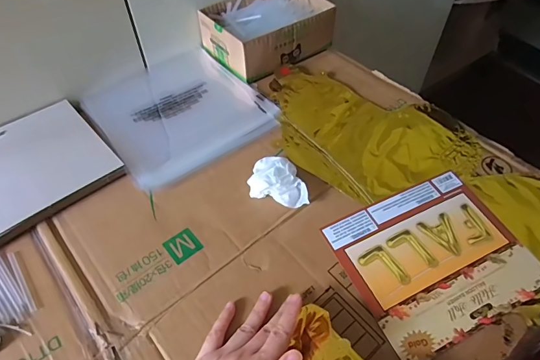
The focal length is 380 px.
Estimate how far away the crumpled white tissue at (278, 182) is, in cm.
45.2
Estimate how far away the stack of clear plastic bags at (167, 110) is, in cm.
55.0
